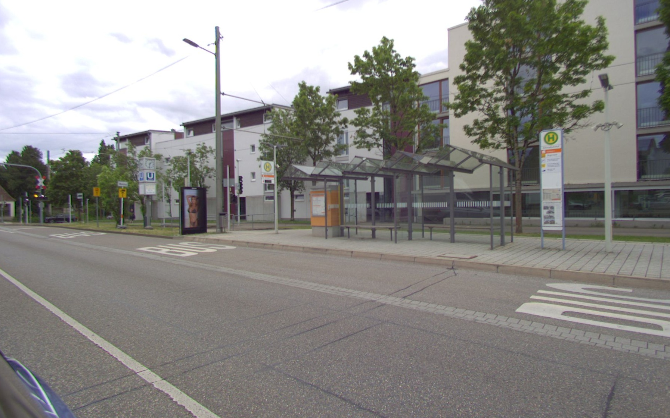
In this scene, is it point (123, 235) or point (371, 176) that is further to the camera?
point (123, 235)

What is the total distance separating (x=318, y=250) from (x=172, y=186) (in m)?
39.3

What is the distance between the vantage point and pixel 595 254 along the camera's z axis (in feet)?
28.5

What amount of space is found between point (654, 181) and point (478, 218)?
884cm

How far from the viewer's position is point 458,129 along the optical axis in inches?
1021

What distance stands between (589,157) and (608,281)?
17.7 m

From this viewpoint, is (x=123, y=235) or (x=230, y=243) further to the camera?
(x=123, y=235)

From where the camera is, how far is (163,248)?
14.6 meters

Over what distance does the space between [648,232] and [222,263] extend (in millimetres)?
17921

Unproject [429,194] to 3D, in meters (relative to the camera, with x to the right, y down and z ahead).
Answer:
(6.96, -1.04, 27.55)

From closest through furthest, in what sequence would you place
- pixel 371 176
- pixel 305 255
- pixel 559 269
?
pixel 559 269 < pixel 305 255 < pixel 371 176

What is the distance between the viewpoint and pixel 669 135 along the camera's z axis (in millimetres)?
20215

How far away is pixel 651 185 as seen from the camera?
18373 mm

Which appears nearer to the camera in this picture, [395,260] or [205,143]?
[395,260]

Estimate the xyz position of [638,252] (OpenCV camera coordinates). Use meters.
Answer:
(7.12, 1.00, 8.76)

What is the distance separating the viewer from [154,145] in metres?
46.8

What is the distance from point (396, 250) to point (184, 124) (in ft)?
128

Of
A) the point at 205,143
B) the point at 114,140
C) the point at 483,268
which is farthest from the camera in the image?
the point at 114,140

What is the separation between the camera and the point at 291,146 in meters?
31.8

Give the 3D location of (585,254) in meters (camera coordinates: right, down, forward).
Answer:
(5.89, 1.03, 8.78)

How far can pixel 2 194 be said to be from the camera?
6047 centimetres

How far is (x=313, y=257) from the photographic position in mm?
10761

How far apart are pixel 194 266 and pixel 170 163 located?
39335mm
